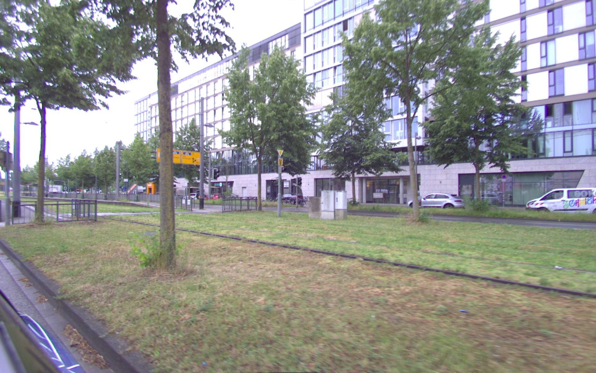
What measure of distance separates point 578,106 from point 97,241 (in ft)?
127

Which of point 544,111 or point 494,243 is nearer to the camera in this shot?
point 494,243

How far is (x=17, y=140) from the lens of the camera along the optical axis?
16.3m

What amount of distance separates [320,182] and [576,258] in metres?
44.3

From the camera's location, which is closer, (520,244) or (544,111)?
(520,244)

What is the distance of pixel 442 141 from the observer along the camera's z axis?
75.3ft

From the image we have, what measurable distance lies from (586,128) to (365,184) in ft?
75.7

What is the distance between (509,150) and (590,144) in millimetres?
14512

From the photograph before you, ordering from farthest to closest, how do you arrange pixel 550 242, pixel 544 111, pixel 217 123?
pixel 217 123, pixel 544 111, pixel 550 242

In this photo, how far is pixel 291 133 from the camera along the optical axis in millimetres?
17807

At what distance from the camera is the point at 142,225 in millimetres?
13318

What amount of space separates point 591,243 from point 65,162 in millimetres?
65259

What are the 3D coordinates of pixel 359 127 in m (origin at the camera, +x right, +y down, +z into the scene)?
(6.47, -5.44, 30.19)

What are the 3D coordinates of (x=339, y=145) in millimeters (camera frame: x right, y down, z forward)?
(4239, -3607, 28532)

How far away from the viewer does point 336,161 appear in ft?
91.8

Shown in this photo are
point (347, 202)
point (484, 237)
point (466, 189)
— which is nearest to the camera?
point (484, 237)

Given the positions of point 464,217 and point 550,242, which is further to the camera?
point 464,217

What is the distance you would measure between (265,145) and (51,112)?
10.8 metres

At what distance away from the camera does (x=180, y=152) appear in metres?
41.8

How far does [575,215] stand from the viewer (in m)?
18.1

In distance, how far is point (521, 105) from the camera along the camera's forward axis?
2098 cm

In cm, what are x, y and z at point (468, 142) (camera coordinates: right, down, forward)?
(1320, -316, 2332)

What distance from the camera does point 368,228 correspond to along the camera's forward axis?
11.4 m
